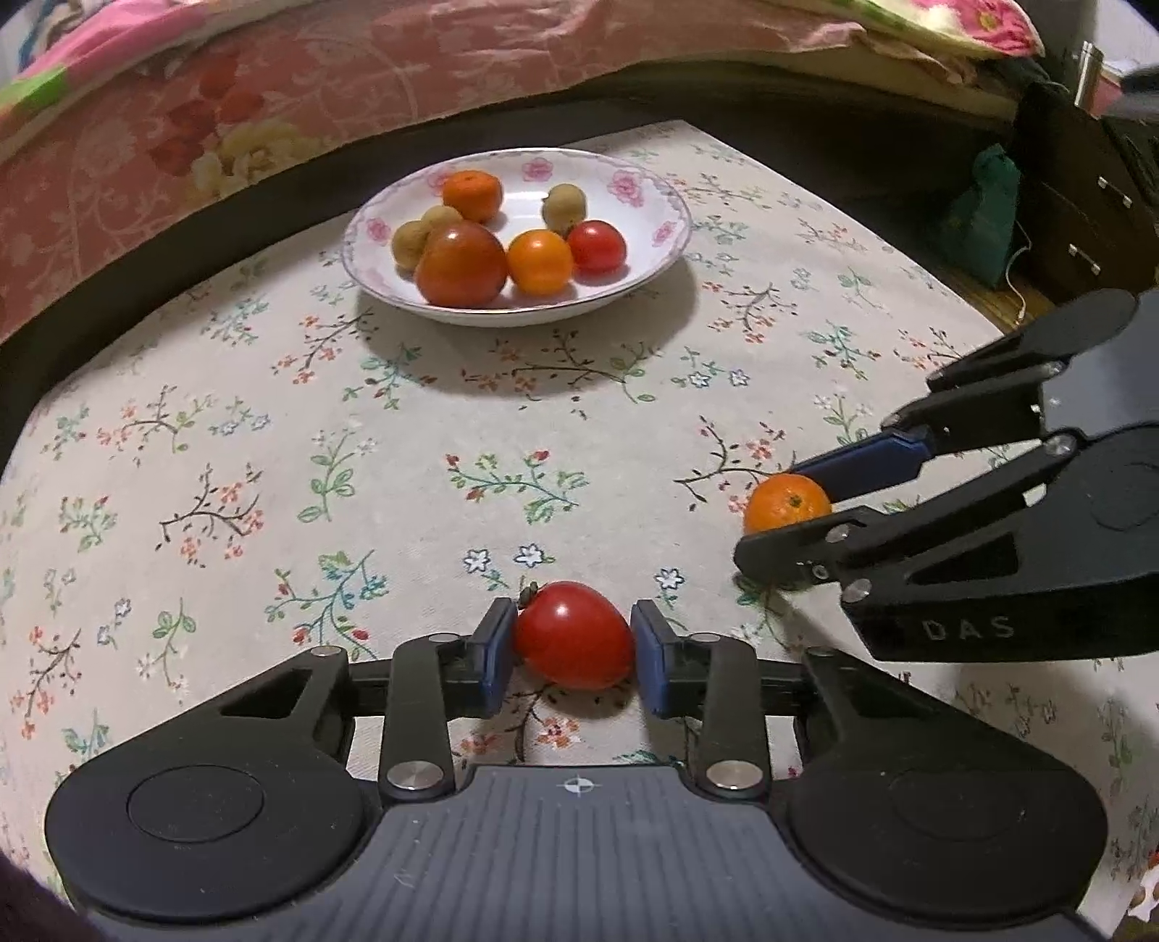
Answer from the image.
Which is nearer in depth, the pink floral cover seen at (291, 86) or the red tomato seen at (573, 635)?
the red tomato

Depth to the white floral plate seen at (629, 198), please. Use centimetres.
29.0 cm from the camera.

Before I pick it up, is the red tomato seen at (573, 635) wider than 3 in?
nope

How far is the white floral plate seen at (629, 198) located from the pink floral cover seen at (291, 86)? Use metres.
Somewhere around 0.233 m.

